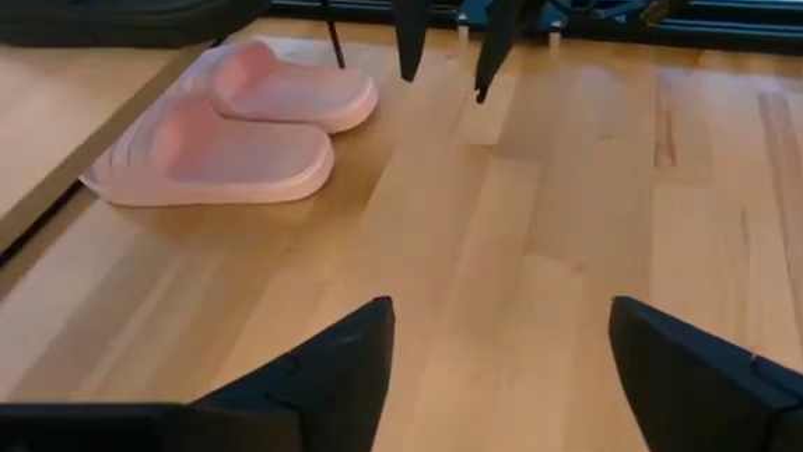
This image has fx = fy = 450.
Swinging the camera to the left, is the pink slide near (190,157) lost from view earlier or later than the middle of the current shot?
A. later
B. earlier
A
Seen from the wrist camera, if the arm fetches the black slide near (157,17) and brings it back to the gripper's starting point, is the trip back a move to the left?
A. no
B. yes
A
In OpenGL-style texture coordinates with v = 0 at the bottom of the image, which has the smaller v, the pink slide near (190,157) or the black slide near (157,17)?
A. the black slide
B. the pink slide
B
